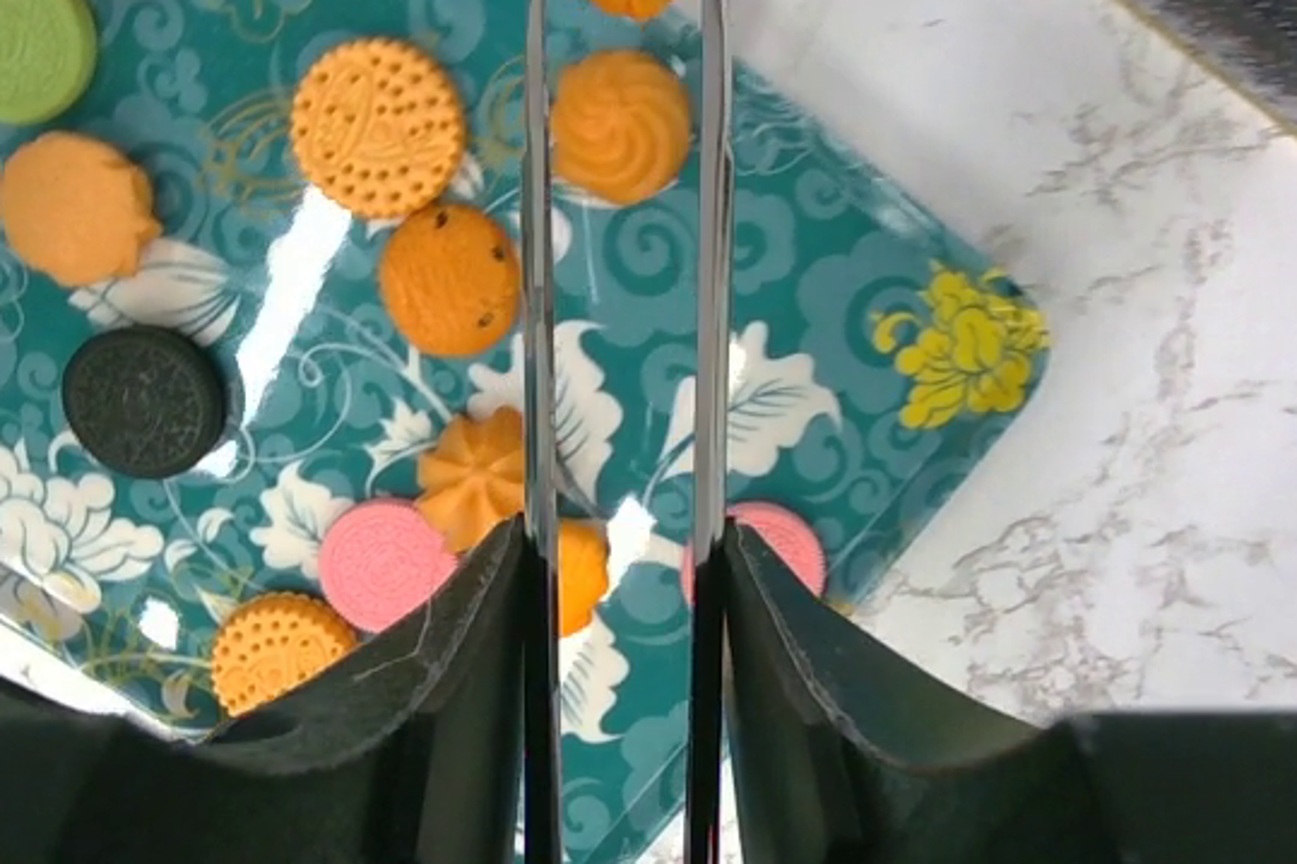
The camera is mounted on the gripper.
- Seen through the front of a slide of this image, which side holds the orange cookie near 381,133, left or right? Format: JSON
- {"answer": "left"}
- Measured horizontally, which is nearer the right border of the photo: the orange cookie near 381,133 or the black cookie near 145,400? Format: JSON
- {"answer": "the orange cookie"}
